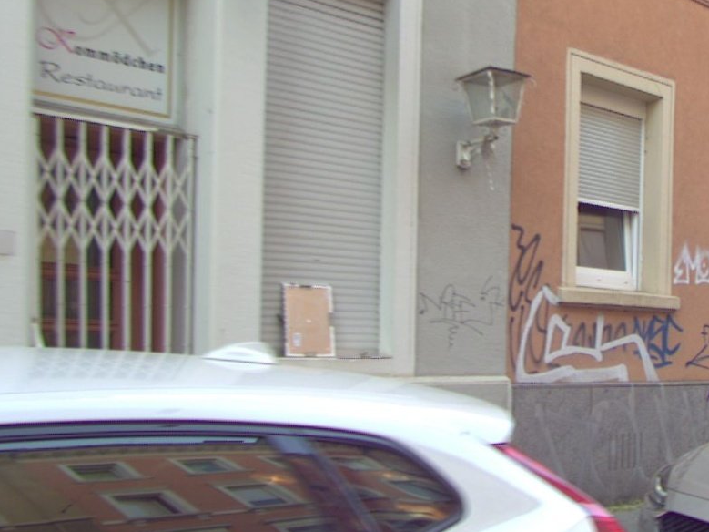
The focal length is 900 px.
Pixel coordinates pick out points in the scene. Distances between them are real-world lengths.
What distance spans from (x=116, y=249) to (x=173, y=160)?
0.80 meters

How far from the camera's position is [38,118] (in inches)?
208

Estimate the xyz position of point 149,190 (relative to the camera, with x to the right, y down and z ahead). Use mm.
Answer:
(-1180, -412, 5560)

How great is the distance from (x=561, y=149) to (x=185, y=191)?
302cm

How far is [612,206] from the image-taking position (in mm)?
8387

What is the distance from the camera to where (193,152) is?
581 centimetres

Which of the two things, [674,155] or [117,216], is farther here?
[674,155]

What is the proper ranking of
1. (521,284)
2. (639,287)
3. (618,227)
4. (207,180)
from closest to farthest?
1. (207,180)
2. (521,284)
3. (639,287)
4. (618,227)

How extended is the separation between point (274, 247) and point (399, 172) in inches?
39.9

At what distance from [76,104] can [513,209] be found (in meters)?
3.09

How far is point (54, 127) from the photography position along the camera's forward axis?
20.0 ft

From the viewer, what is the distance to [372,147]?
6.39 metres

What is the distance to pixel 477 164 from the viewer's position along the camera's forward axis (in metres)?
6.63

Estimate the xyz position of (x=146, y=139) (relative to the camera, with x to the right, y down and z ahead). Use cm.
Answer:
(-136, -80, 638)

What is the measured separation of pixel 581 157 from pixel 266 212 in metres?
3.03

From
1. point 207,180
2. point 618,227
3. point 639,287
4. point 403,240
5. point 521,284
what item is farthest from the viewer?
point 618,227

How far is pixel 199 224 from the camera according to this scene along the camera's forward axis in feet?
18.7

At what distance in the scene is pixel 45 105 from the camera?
548 centimetres

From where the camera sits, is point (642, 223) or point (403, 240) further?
point (642, 223)

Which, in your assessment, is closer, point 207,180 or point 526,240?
point 207,180

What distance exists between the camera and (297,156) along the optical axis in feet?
19.9

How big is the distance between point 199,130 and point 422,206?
1.59 metres

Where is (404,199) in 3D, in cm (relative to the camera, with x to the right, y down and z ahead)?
(36, -43, 630)
